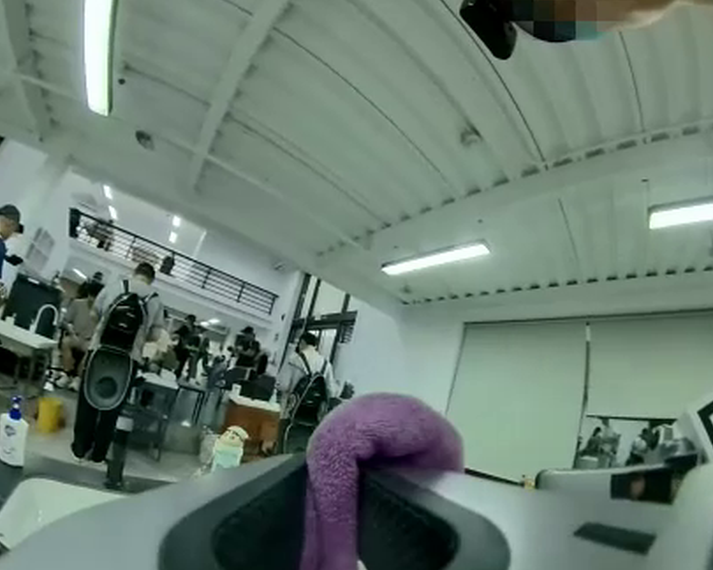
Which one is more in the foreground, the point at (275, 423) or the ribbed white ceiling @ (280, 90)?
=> the ribbed white ceiling @ (280, 90)
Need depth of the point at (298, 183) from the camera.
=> 2.44 meters
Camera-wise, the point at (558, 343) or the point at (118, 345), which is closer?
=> the point at (118, 345)
